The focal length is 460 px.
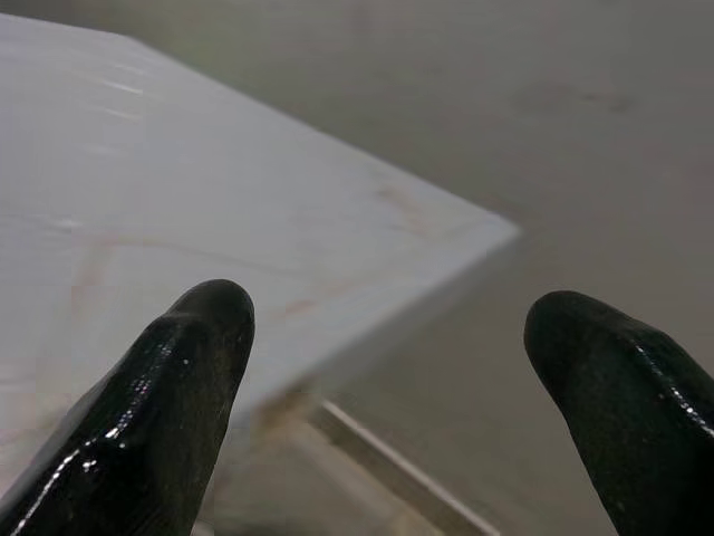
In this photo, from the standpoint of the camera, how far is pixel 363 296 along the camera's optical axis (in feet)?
0.916

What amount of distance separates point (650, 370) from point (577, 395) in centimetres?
1.9

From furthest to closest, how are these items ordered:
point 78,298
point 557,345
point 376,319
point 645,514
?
point 376,319
point 78,298
point 557,345
point 645,514

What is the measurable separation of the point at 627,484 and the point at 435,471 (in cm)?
91.4

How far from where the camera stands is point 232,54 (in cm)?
86.4

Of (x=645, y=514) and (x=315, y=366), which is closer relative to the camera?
(x=645, y=514)

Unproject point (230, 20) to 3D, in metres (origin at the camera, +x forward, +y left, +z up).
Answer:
(0.849, 0.249, 0.468)

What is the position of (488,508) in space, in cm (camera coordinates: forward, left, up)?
(86.8, -24.4, -46.6)

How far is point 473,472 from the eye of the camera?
0.860 m

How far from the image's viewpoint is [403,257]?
13.46 inches

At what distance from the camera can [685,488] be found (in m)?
0.061

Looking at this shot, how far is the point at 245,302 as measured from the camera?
0.323 ft

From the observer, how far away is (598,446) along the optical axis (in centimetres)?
7.8

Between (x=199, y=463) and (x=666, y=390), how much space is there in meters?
0.073

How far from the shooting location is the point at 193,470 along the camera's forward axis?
0.073 m

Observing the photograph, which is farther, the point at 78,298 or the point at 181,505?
the point at 78,298

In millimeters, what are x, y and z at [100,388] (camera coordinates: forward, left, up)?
(63, 37, -17)

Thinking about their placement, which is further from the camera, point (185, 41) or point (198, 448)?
point (185, 41)

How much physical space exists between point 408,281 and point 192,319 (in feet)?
0.800

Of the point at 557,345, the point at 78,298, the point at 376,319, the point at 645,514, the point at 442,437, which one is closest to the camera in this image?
the point at 645,514

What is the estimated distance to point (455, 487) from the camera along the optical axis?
886 millimetres

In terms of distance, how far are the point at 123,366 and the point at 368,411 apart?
911 mm
